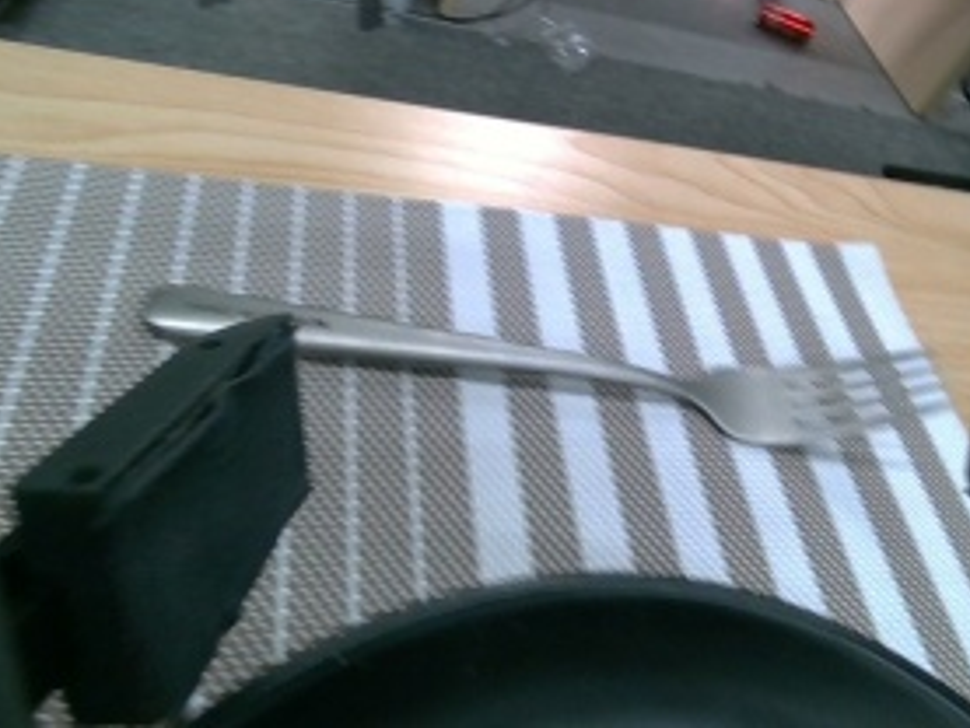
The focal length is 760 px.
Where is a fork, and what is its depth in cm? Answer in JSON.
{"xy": [810, 404], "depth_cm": 21.0}
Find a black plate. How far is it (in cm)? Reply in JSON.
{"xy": [583, 649], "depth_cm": 12.5}
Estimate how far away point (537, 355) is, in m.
0.187
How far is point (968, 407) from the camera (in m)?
0.231
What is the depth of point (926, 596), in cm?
18.3
